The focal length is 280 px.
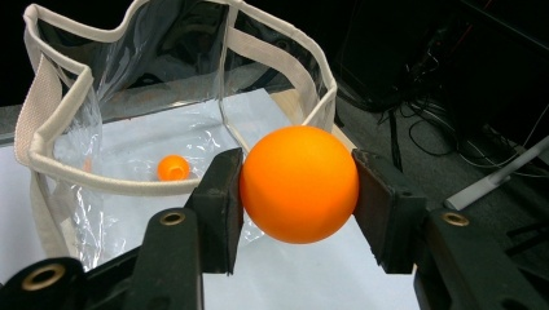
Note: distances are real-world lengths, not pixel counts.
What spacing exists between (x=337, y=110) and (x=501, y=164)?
92.0 centimetres

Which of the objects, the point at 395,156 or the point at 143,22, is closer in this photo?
the point at 143,22

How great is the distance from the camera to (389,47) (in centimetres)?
137.8

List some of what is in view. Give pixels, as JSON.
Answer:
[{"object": "large orange ball", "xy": [298, 182]}]

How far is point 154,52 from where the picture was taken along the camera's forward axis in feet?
1.077

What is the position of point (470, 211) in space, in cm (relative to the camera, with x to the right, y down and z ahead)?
(91.0, 26.4, 129.3)

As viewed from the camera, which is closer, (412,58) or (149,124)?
(149,124)

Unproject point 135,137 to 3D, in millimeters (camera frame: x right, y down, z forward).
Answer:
(-205, -25, 415)

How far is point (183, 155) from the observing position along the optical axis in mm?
411

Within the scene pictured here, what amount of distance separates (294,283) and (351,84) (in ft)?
5.000

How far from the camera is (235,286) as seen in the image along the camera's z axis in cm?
31.2

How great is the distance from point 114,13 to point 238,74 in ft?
2.691

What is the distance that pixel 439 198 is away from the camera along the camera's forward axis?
4.306ft

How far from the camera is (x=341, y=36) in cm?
137.7

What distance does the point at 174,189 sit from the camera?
14.0 centimetres

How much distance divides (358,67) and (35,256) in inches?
59.64

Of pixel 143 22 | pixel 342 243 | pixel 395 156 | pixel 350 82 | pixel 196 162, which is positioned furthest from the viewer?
pixel 350 82

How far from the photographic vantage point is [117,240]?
31.9 cm
